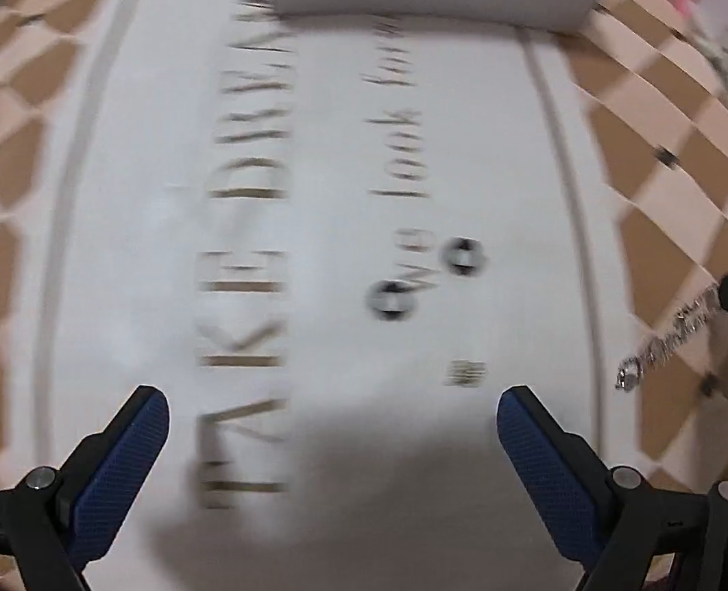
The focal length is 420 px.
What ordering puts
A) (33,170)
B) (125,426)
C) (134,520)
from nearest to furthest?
(125,426) < (134,520) < (33,170)

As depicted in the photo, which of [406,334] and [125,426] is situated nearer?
[125,426]

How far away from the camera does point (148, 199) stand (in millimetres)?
151

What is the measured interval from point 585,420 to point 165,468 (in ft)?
0.525

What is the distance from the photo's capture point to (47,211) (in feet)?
0.480

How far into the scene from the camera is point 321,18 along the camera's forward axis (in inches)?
6.96

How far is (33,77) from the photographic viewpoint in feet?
0.526

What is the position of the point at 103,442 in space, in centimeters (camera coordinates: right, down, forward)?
(-5.7, 3.4, 7.7)

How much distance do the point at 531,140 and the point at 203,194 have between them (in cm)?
14.3

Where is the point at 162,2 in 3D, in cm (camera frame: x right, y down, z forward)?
(-11.2, -16.6, 17.6)

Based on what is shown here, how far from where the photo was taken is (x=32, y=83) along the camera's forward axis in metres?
0.159

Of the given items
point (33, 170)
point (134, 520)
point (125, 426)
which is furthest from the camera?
point (33, 170)

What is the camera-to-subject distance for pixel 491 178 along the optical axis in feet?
0.537

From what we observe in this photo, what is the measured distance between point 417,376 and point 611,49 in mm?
224

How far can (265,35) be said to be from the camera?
0.172m

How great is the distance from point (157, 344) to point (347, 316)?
71 mm

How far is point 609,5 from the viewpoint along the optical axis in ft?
0.664

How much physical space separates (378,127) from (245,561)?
17.8cm

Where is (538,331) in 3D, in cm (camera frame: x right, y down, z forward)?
(6.7, 1.5, 15.2)

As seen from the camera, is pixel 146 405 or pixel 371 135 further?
pixel 371 135

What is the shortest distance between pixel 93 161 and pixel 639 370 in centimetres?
25.7

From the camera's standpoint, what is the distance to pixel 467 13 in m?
0.179

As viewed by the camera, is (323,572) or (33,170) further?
(33,170)
